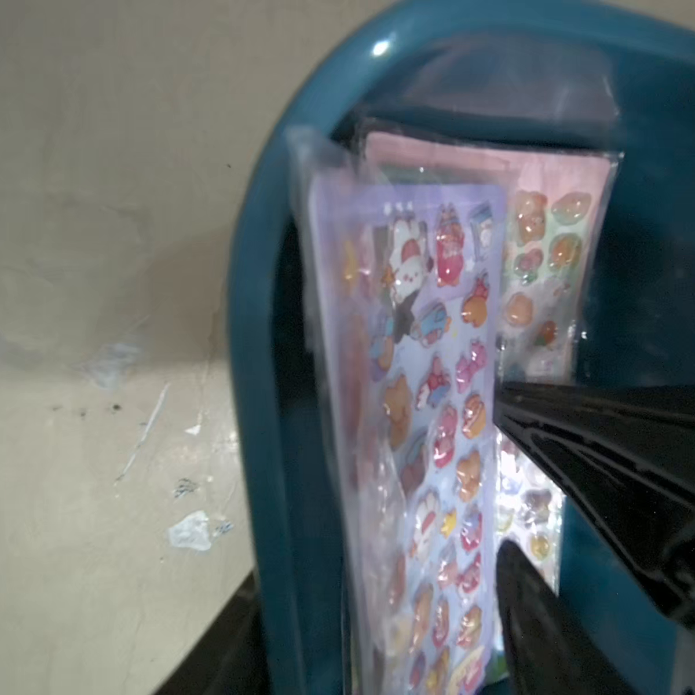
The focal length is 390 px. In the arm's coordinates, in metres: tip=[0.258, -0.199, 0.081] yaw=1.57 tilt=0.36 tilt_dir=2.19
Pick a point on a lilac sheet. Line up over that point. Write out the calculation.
Lilac sheet: pixel (436, 362)
Where the gripper would land: (347, 424)
Error right in the picture ≈ 0.020 m
Error up in the picture ≈ 0.037 m
Picture right, in the arm's axes = (cos(yaw), sin(yaw)) = (cos(1.57), sin(1.57)) = (0.001, 1.000)
Picture up, in the arm's axes = (-sin(yaw), cos(yaw)) = (-1.000, 0.001)
Move = error right × picture right + error up × picture up = 0.020 × (0.001, 1.000) + 0.037 × (-1.000, 0.001) = (-0.037, 0.020) m
Goal = tip + move = (0.258, -0.199) + (-0.037, 0.020) = (0.221, -0.179) m
Length of the move = √((-0.037)² + 0.020²) = 0.042 m
Lined up before the move (within 0.02 m)? 0.042 ≥ 0.02, so no
